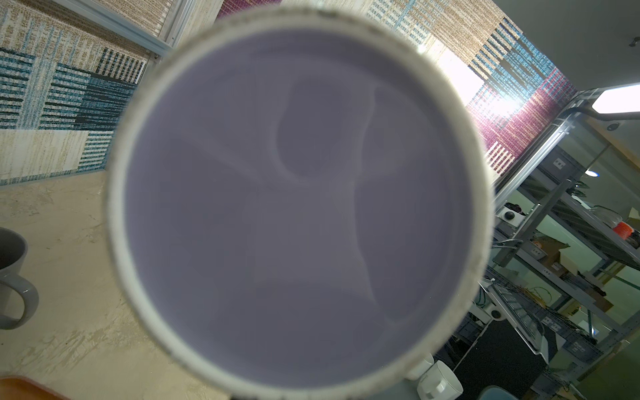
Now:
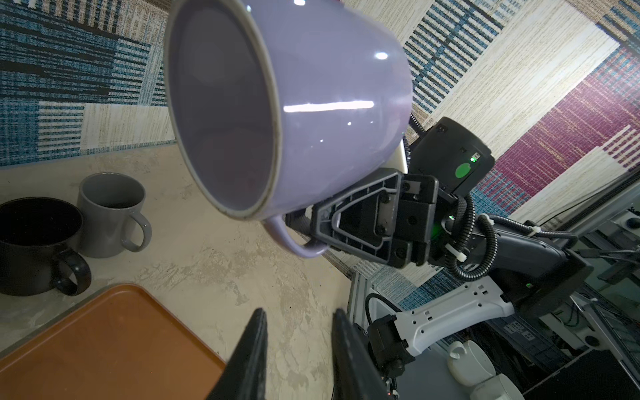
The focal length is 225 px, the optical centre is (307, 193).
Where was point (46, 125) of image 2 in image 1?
out of view
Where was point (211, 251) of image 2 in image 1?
hidden
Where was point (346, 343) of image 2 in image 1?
moved
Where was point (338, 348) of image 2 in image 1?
moved
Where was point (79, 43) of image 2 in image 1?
out of view
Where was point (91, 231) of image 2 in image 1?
out of view
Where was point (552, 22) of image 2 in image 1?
[441, 62]
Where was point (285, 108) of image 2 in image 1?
moved
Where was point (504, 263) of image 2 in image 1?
moved
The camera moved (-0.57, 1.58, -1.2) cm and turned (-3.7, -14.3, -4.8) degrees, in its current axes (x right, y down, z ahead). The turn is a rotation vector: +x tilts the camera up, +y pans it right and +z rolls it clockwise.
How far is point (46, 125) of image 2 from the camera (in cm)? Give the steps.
Same point in image 1: out of view, so can't triangulate
Depth by eye ~ 43.3 cm
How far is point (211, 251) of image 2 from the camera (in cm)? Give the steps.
Same point in image 1: hidden, so can't triangulate
Depth by eye ~ 51.4 cm
